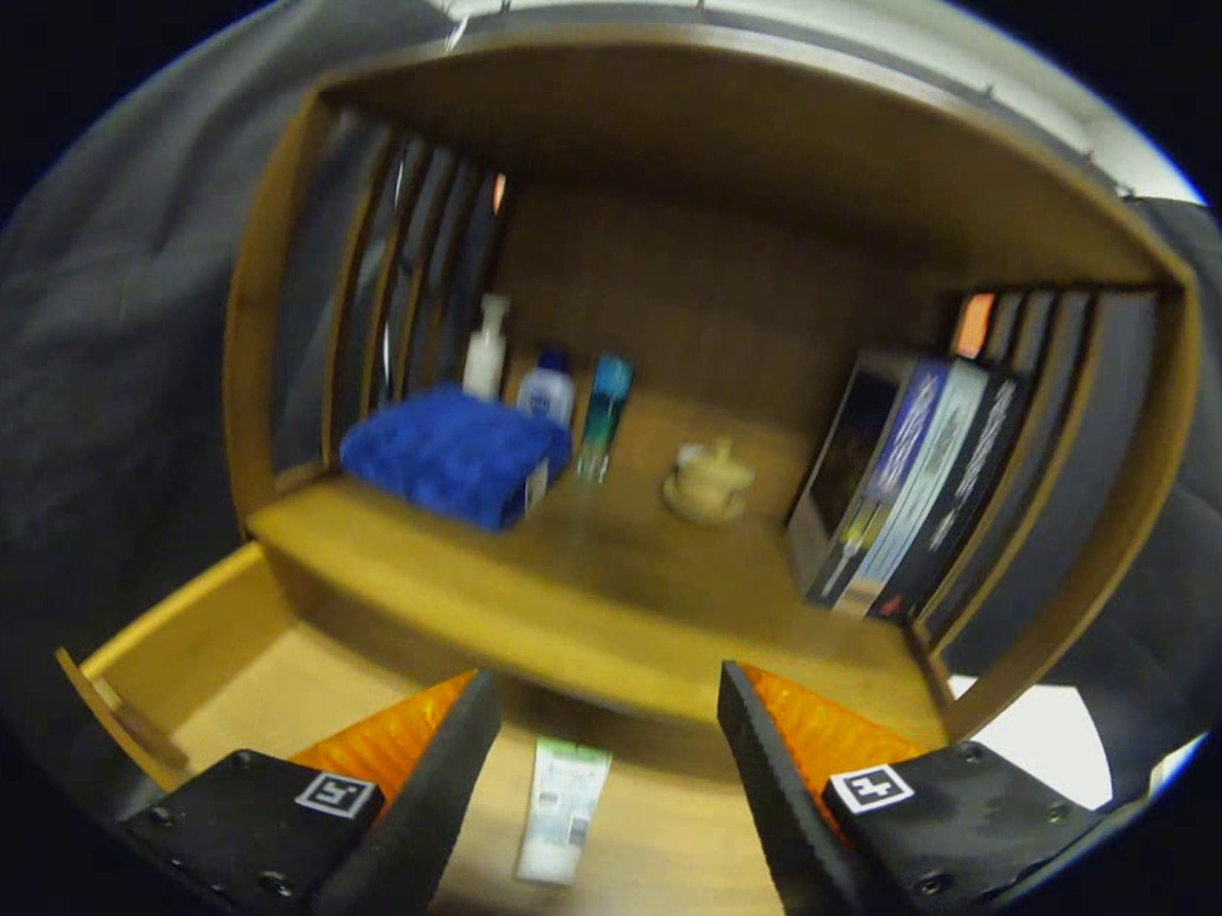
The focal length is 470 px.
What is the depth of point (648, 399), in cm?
56.1
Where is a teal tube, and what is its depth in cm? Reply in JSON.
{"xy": [606, 409], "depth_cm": 52.0}
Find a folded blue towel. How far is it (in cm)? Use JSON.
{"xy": [455, 452], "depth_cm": 39.6}
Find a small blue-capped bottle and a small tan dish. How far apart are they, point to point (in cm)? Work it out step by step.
Small blue-capped bottle: pixel (549, 385), depth ≈ 53.0 cm
Small tan dish: pixel (708, 481), depth ≈ 48.4 cm
Gap in the image plane ≈ 21.6 cm
Depth gap = 53.0 − 48.4 = 4.6 cm
Straight-line distance = √(gap in the image plane² + depth gap²) = √(21.6² + 4.6²) = 22.1 cm
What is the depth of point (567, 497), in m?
0.472
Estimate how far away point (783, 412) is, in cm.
52.1
